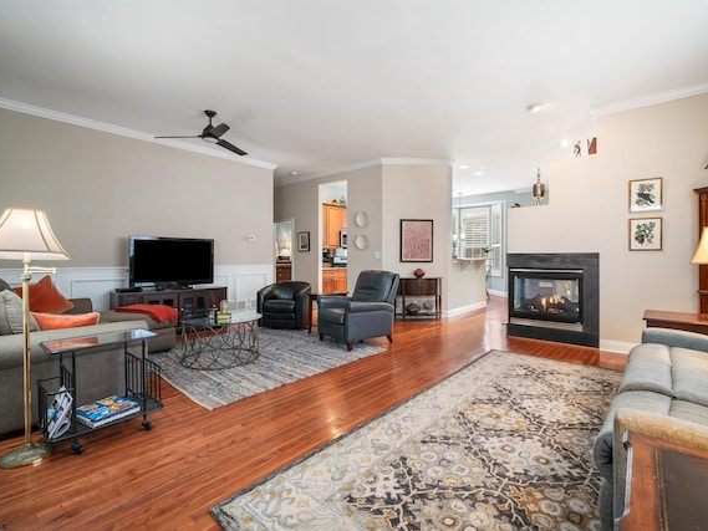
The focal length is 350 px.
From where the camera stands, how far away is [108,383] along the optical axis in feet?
8.21

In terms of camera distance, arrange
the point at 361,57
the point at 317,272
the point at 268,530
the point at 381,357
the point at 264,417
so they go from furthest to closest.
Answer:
1. the point at 317,272
2. the point at 381,357
3. the point at 361,57
4. the point at 264,417
5. the point at 268,530

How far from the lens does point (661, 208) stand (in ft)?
12.1

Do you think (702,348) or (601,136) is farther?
(601,136)

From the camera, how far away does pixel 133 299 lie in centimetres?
465

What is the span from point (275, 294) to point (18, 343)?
341cm

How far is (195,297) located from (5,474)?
3.35 meters

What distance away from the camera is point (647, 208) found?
12.3 feet

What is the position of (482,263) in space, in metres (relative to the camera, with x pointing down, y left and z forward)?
(-0.05, -2.86, 7.54)

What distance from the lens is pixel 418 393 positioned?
9.32 feet

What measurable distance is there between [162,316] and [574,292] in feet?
16.6

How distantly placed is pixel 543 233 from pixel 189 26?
14.6ft

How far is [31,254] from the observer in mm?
2115

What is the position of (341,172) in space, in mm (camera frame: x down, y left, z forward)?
(-1887, 237, 7014)

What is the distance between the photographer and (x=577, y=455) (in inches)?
74.8

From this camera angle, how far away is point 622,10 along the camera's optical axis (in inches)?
94.4

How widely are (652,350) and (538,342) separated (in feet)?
7.67

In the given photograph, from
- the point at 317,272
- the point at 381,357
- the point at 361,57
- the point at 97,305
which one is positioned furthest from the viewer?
the point at 317,272

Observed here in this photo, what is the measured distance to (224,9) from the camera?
253 centimetres

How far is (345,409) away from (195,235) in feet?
14.0

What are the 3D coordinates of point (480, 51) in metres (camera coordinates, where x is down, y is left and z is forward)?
(-1.85, -1.10, 2.94)

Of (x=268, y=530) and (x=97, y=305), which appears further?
(x=97, y=305)

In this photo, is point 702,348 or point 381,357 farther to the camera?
point 381,357
